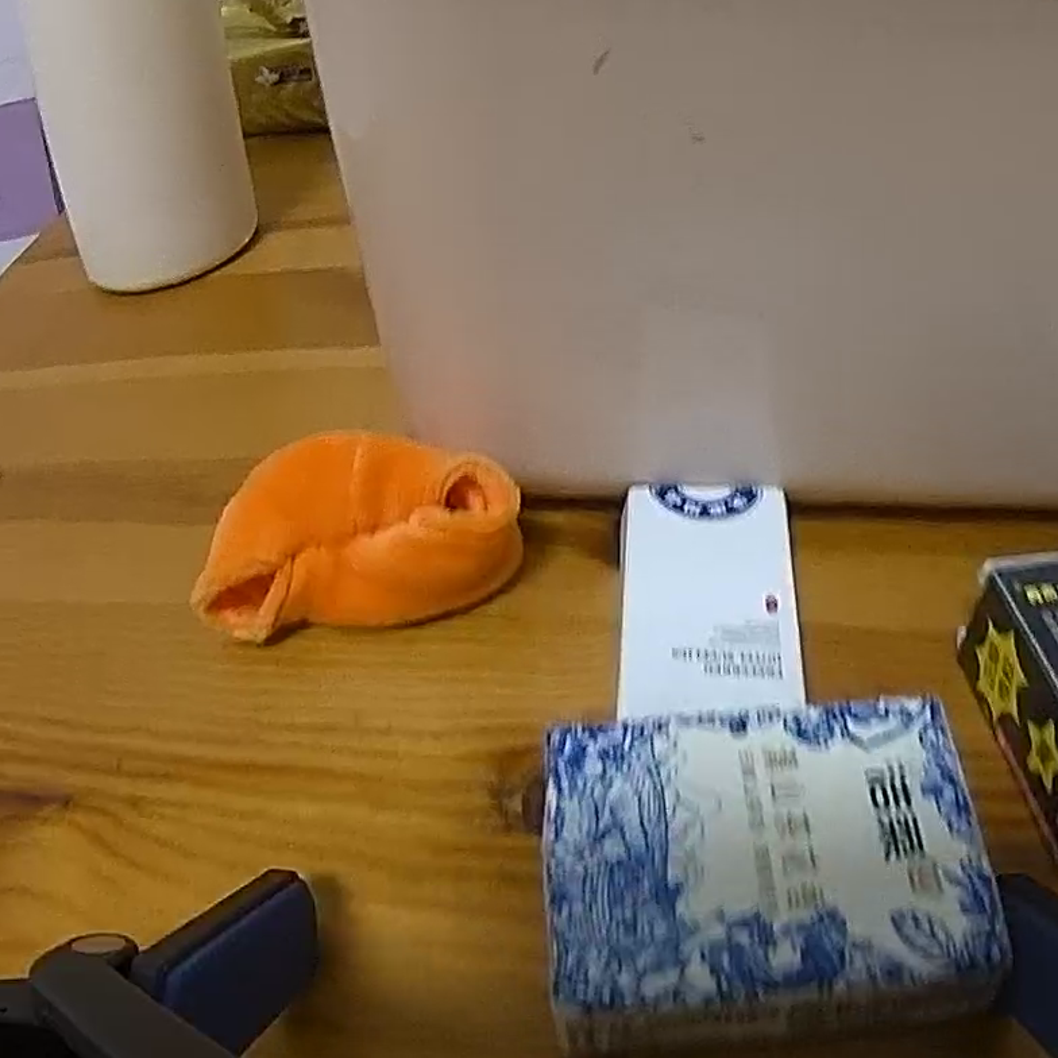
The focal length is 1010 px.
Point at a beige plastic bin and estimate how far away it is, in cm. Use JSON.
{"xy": [817, 180], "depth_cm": 14.4}
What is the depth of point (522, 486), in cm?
20.6
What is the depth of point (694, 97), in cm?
13.4
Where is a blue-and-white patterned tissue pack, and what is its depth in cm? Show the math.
Location: (771, 868)
Opposite edges: (545, 893), (983, 849)
Size in the image = sqrt((983 - 545)^2 + (893 - 849)^2) = 440 px
Physical size ≈ 6.2 cm
Depth = focal length * physical size / size in the image = 1010 * 6.2 / 440 = 14.2 cm
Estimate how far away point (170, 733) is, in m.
0.177
